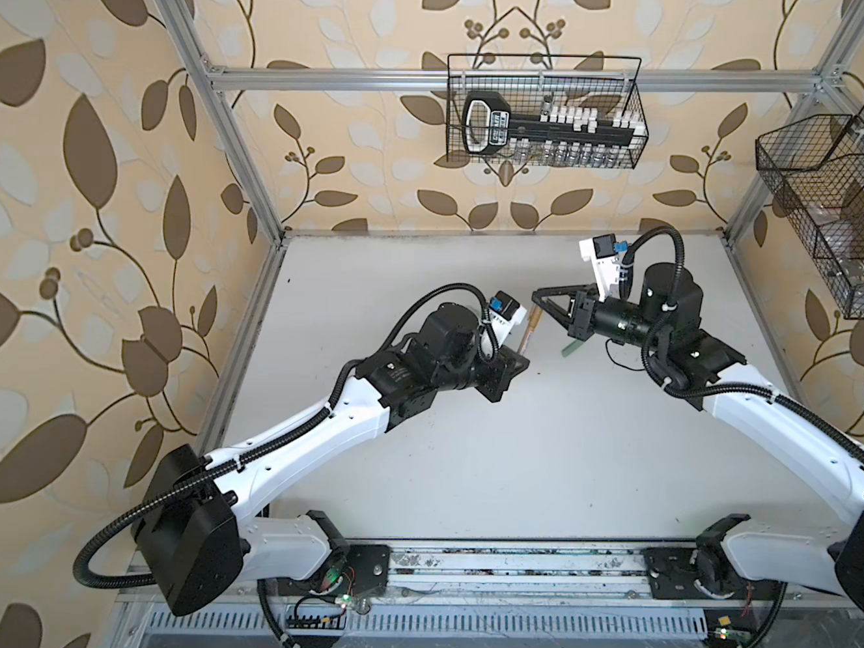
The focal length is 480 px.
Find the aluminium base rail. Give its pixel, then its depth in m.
(461, 589), 0.738 m
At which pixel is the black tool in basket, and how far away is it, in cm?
(489, 128), 85.4 cm
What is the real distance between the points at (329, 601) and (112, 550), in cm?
43.3
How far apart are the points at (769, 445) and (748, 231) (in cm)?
85.7
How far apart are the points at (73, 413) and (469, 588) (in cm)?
62.1
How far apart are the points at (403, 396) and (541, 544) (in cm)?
42.5
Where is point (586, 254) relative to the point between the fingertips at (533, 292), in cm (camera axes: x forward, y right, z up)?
-6.7, 6.6, 5.4
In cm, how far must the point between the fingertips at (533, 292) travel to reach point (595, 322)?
11.1
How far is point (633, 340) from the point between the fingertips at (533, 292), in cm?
16.5
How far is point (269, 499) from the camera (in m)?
0.45
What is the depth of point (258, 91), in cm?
97.3
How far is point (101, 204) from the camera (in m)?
0.70
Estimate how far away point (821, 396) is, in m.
0.95
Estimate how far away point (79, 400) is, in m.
0.66
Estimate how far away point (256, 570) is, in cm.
52.5
